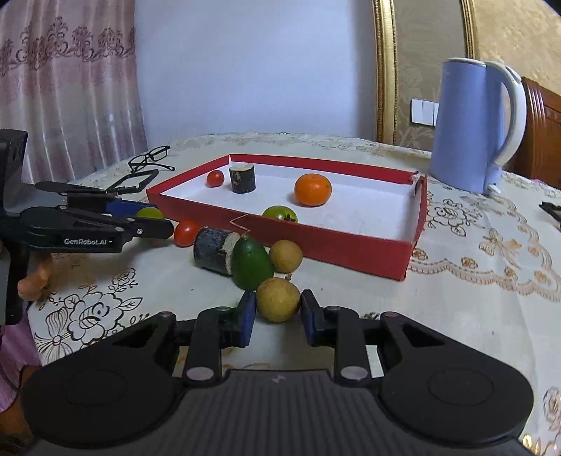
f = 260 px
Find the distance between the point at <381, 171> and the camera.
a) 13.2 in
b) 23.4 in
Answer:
a) 13.2 in
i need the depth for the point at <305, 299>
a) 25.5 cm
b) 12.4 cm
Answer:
b) 12.4 cm
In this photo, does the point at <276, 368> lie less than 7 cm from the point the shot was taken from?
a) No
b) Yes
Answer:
a) No
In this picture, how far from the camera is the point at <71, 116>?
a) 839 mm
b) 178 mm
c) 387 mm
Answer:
a) 839 mm
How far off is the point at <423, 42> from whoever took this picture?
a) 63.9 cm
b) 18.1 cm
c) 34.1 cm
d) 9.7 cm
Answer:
a) 63.9 cm
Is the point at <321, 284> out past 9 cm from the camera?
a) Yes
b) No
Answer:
a) Yes
